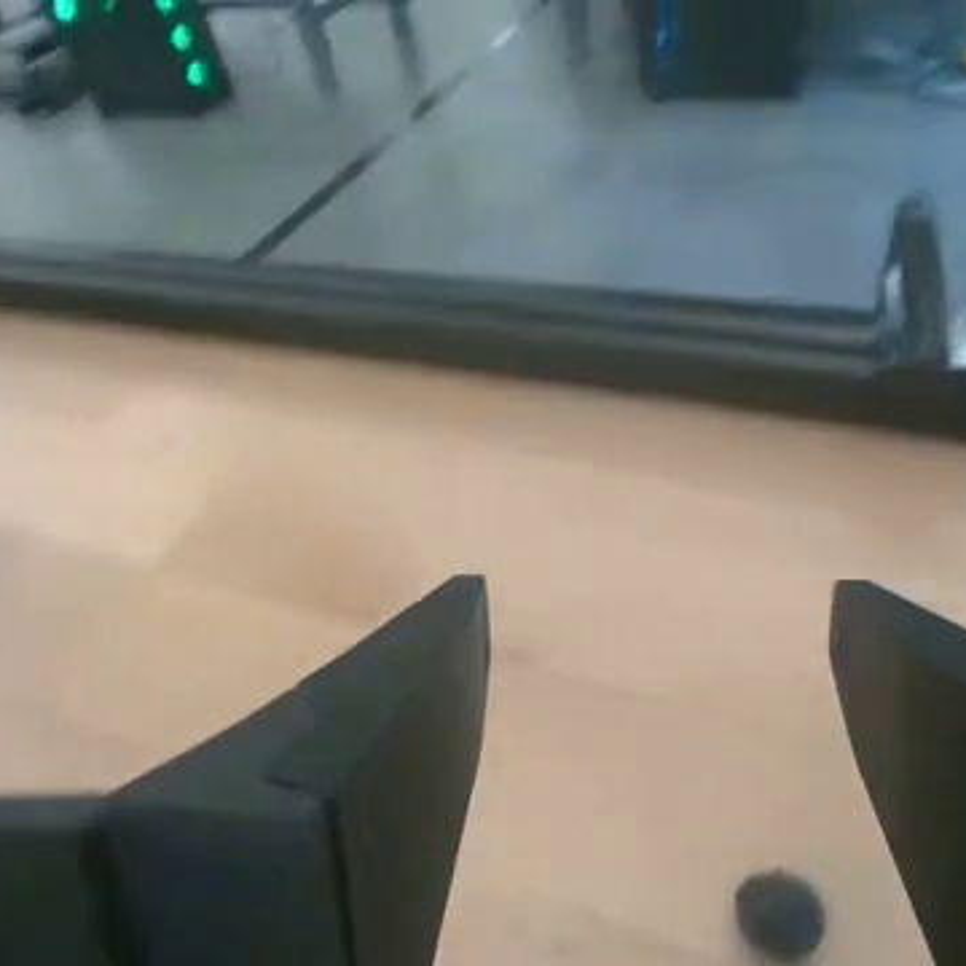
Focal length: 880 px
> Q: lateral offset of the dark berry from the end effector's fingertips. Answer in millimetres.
right: 23
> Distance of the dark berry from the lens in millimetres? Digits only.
158
